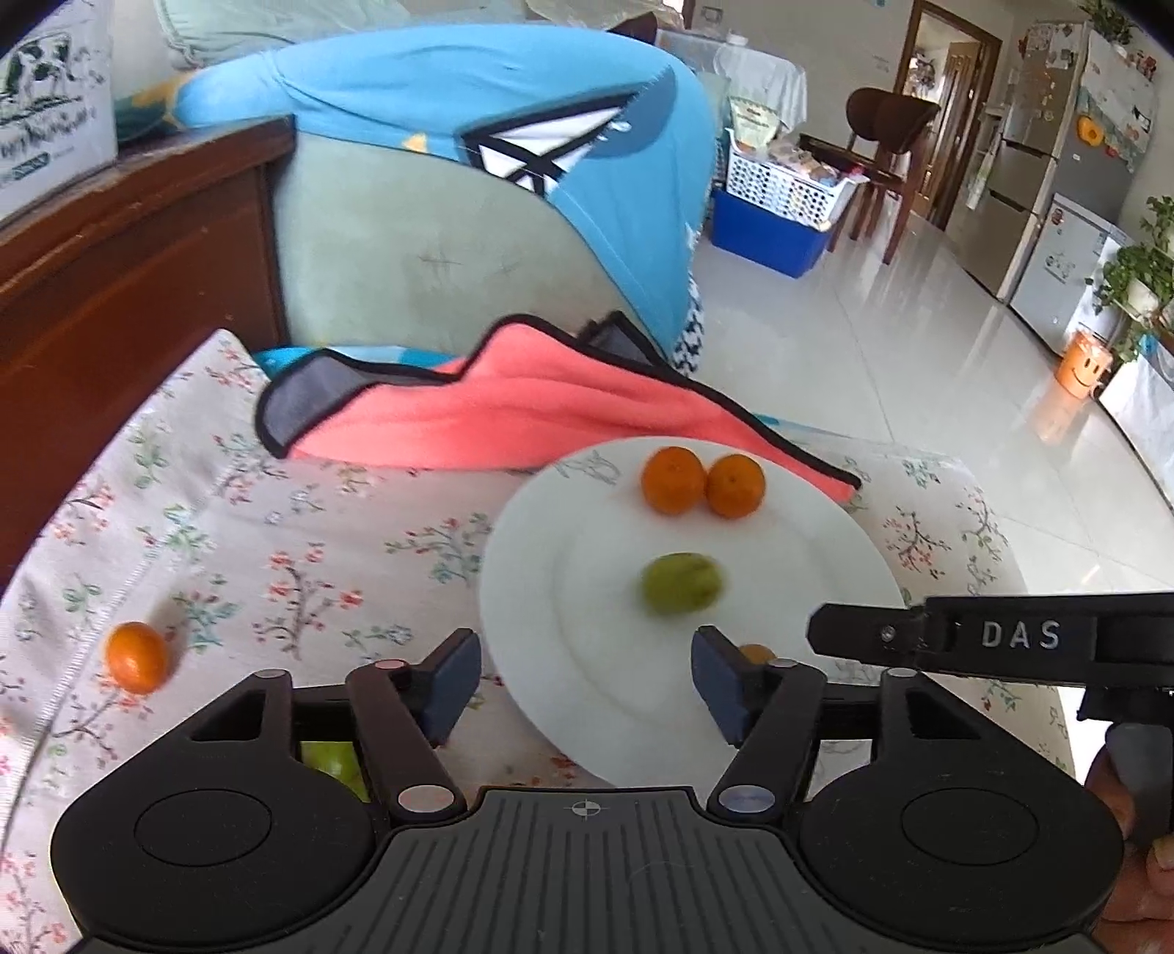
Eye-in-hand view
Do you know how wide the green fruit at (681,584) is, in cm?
3.7 centimeters

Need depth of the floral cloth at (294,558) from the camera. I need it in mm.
235 millimeters

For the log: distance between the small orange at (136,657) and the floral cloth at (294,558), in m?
0.094 meters

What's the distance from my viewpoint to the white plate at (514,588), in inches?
9.0 inches

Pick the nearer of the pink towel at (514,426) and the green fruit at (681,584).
The green fruit

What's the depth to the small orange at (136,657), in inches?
6.3 inches

